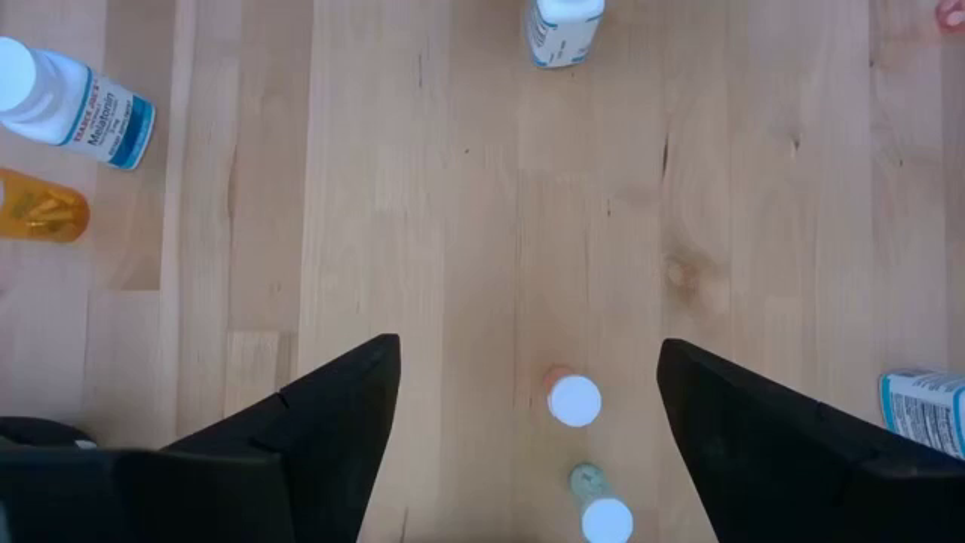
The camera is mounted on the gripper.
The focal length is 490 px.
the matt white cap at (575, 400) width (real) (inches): 1.1
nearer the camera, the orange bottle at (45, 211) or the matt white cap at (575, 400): matt white cap
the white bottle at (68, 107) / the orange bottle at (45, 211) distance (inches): 2.8
